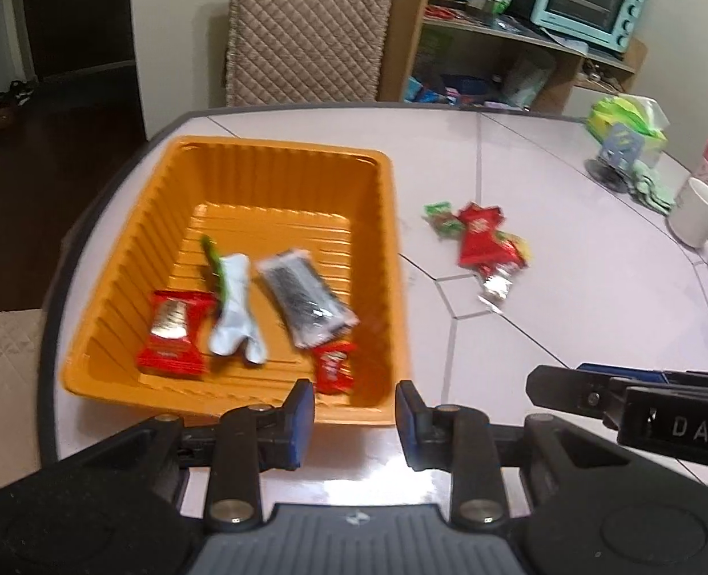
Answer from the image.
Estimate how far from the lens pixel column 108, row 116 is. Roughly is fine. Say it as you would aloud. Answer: One hundred eighty-four centimetres
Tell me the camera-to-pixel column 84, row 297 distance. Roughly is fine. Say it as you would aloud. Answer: Thirty-three centimetres
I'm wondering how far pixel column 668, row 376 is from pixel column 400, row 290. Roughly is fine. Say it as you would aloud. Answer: Eighteen centimetres
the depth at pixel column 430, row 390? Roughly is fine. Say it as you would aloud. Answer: Thirty-two centimetres
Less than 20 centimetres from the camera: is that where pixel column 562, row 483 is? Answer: Yep
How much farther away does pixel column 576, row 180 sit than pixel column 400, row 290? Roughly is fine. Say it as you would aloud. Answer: Twenty-seven centimetres
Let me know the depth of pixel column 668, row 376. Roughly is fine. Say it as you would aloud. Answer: Sixteen centimetres
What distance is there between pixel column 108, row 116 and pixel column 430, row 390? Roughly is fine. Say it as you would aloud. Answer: Two hundred twenty-six centimetres
